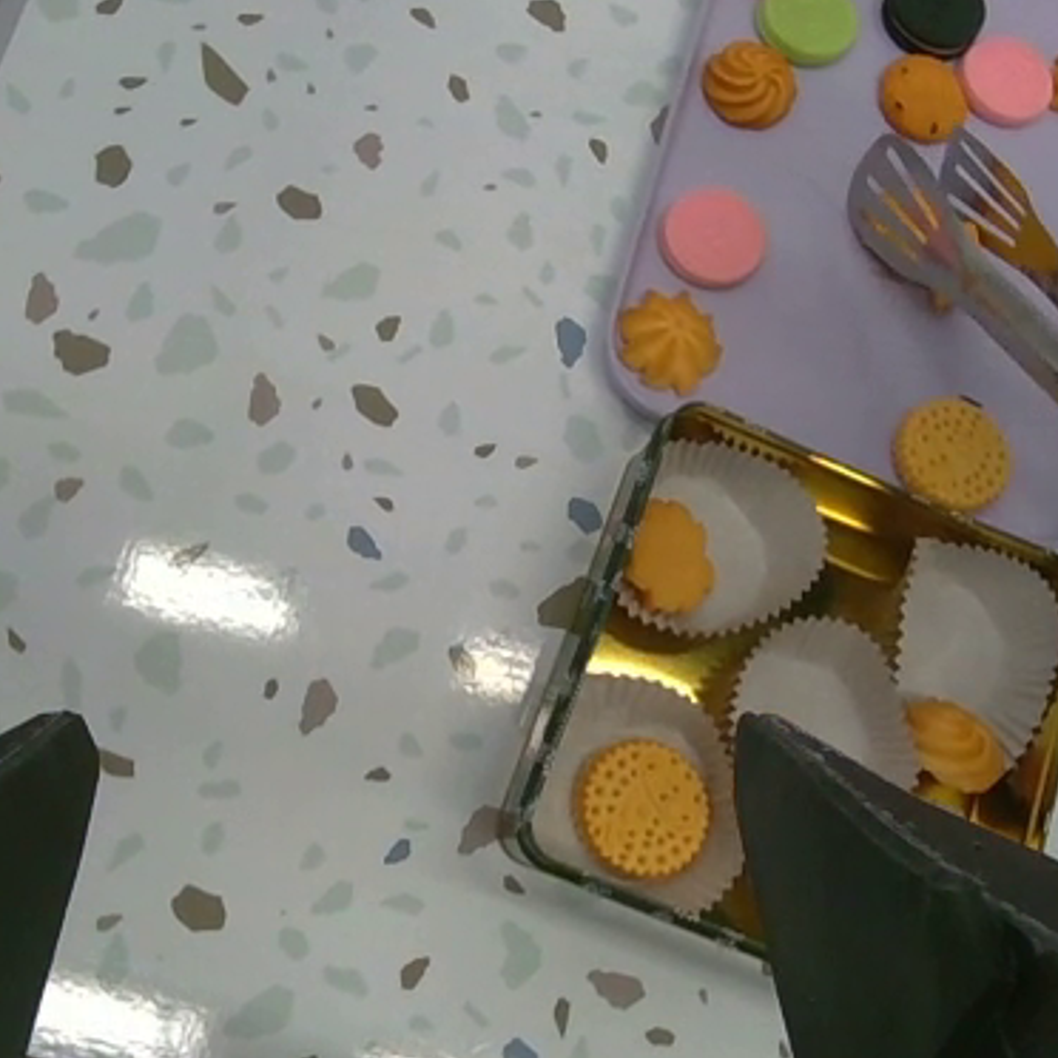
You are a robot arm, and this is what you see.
**For a two-finger grasp, how wide is the orange swirl at pixel (752, 86)?**
41 mm

**Which is at a greater distance from the camera, the orange swirl at pixel (752, 86) or the gold tin?**
the orange swirl

